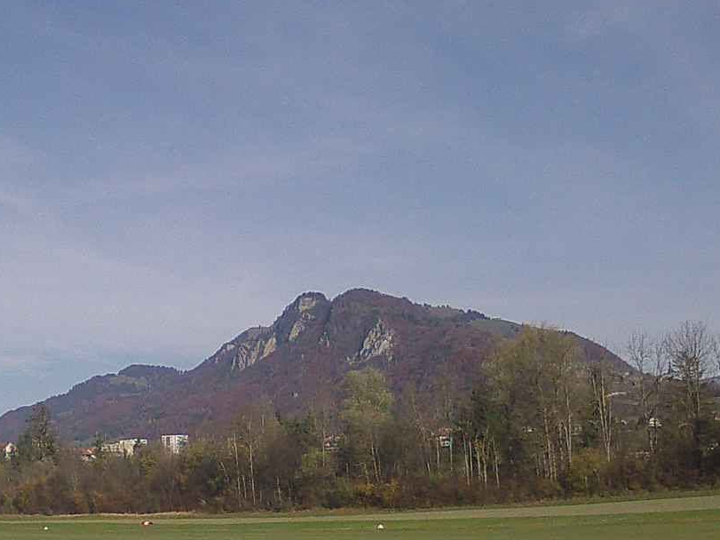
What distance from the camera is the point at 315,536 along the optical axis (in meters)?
72.0

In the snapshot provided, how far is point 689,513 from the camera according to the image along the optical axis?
66312mm

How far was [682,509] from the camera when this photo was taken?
70076 mm

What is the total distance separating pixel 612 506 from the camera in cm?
7825

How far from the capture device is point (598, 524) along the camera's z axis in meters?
64.1

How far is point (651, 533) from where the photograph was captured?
5546 cm

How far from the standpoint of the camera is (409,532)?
6987 centimetres

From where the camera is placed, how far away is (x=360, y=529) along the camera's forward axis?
250ft

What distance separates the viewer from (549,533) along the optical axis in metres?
60.2
